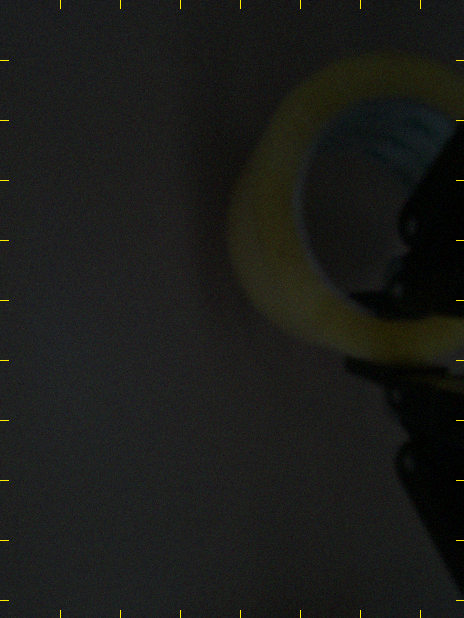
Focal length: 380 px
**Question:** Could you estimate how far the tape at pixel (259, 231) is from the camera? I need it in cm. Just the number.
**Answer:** 12.6

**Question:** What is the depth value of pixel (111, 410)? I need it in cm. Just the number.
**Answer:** 20.8

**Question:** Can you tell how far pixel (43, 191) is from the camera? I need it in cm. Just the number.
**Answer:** 19.3

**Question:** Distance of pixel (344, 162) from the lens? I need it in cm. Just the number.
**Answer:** 21.8

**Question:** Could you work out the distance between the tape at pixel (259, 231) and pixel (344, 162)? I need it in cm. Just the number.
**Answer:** 12.3

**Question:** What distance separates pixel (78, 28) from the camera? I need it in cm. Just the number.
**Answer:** 18.8

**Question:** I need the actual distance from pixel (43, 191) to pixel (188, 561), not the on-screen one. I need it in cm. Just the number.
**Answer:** 23.1

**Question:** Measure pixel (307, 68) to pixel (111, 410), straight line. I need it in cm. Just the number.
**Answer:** 22.6

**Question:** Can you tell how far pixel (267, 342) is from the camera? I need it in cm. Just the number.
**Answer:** 22.4

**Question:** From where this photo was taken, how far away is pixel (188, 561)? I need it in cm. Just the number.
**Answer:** 22.7

